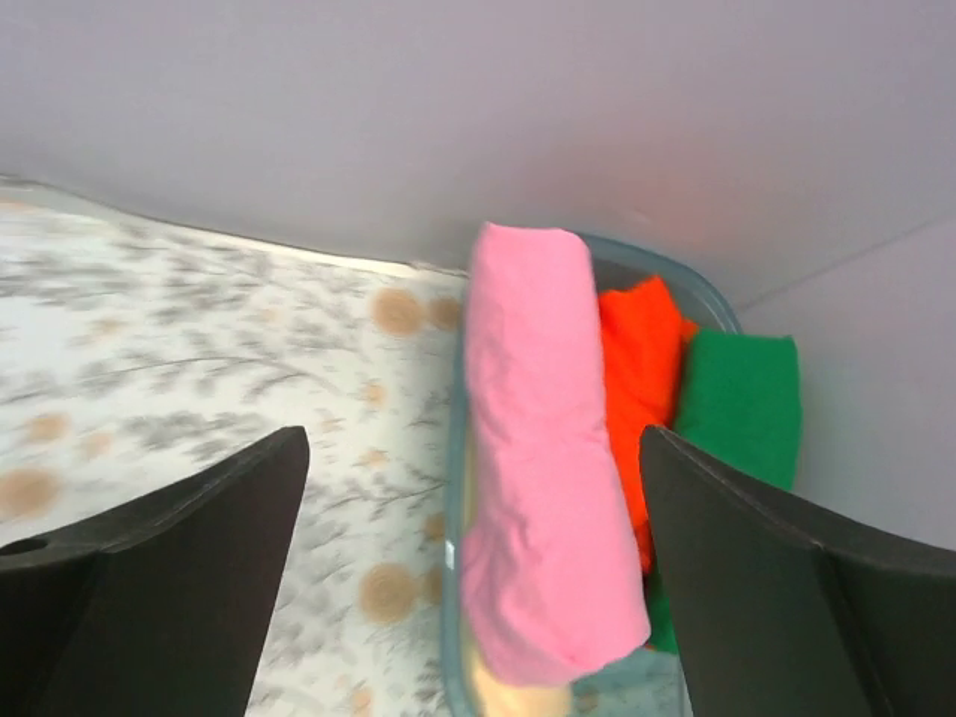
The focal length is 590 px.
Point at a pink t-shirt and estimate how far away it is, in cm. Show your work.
Pixel: (553, 593)
Opposite edges: (495, 226), (566, 682)
Span in pixels = √((566 − 495)² + (682 − 226)²) = 461 px
Physical span ≈ 26.6 cm
Depth = focal length × physical span ÷ span in pixels = 590 × 26.6 ÷ 461 = 34.0 cm
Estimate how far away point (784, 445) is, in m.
0.41
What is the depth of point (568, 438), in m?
0.35
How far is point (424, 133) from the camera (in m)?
0.33
